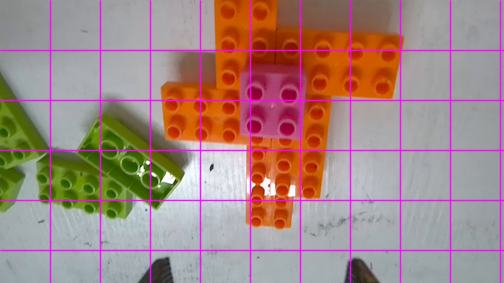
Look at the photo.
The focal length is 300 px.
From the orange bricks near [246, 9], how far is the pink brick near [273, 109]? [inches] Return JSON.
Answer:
{"answer_in": 1.9}
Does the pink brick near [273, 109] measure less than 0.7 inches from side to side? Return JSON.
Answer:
{"answer": false}
